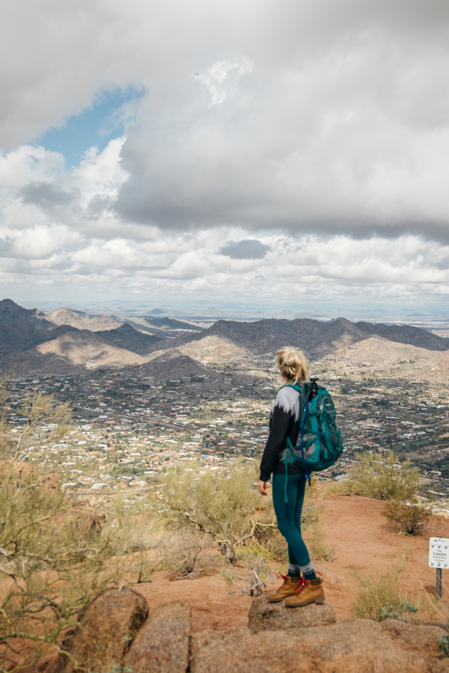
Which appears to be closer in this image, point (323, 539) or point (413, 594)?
point (413, 594)

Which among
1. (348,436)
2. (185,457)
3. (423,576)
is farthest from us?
(348,436)

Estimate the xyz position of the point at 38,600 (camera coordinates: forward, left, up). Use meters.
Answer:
(4.58, 2.29, -3.29)

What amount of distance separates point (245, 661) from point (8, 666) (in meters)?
2.97

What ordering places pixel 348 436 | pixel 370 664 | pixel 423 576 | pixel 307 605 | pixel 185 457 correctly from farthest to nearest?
pixel 348 436
pixel 185 457
pixel 423 576
pixel 307 605
pixel 370 664

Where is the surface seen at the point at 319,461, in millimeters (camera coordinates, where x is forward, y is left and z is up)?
(3884, -1001, -1339)

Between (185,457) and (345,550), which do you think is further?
(185,457)

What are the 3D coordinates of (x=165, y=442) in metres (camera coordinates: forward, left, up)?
(44.78, 7.15, -13.11)

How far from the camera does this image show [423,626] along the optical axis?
3.94m

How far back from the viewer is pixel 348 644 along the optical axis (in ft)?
11.2

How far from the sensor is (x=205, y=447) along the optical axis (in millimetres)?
42825

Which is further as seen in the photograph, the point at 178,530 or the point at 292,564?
the point at 178,530

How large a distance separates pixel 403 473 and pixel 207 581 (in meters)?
13.2

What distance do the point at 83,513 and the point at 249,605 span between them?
8796 mm

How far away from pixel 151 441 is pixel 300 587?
42.6m

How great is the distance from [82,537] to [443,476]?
3648 cm

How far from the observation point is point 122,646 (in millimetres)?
3575

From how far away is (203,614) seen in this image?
16.7 feet

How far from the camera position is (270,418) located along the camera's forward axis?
432 centimetres

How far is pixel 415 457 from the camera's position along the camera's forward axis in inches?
1599

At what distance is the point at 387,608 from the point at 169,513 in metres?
7.61

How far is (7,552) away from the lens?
4.24 m

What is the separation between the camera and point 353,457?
41322mm
